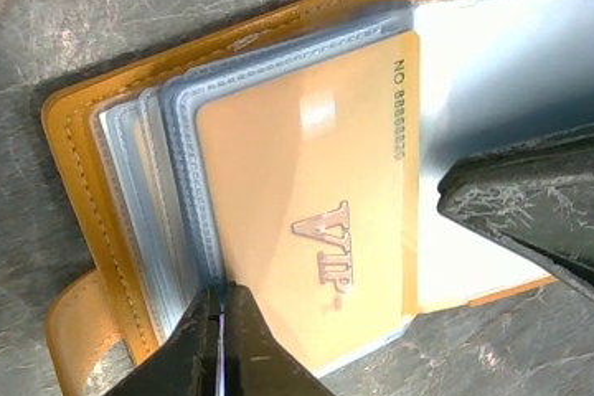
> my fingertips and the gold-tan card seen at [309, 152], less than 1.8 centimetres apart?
No.
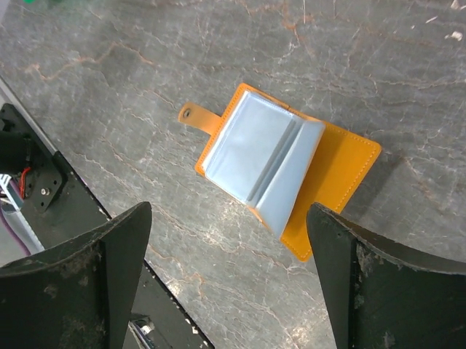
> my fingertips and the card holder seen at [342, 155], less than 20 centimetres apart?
Yes.
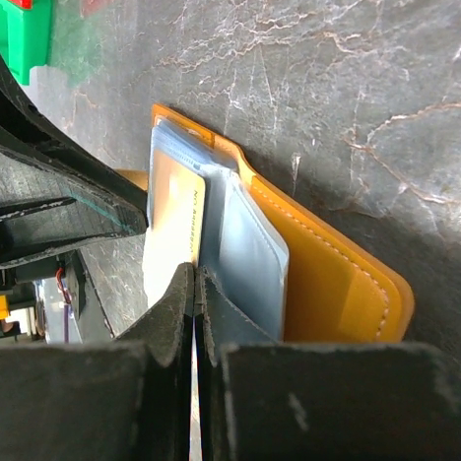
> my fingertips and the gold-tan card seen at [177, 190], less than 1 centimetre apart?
No.
